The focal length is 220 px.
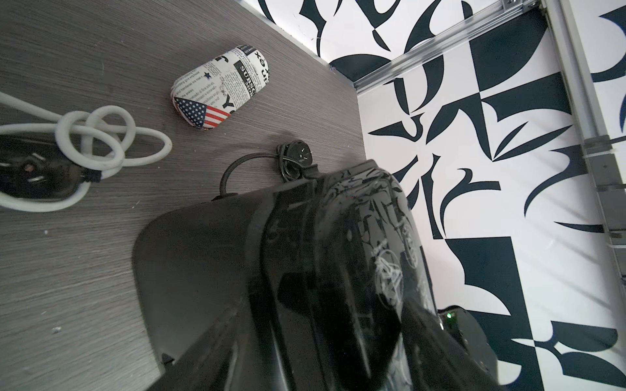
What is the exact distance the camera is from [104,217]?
20.1 cm

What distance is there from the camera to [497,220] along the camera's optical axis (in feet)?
1.68

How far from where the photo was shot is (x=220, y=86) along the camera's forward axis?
0.28 meters

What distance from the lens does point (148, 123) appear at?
241 mm

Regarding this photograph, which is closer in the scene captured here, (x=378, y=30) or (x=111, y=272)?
(x=111, y=272)

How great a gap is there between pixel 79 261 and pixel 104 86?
0.513 ft

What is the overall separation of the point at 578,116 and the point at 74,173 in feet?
2.46

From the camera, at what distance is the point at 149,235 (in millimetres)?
207

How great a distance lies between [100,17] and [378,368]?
0.37m

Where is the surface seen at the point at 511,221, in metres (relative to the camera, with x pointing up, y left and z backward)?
(-0.070, -0.437, -0.498)

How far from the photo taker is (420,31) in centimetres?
55.5

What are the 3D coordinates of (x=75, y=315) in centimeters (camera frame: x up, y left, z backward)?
(-9.8, 19.9, -17.9)

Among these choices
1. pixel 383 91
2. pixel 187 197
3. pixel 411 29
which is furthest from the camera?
pixel 383 91

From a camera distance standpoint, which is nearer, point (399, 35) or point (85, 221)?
point (85, 221)

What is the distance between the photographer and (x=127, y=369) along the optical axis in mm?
196

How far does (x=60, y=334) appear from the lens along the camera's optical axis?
17.1 centimetres

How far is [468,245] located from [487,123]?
0.926ft

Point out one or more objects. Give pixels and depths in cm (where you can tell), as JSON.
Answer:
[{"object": "newsprint-pattern case", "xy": [220, 87], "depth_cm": 27.6}, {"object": "knotted white cord", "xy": [100, 135]}]
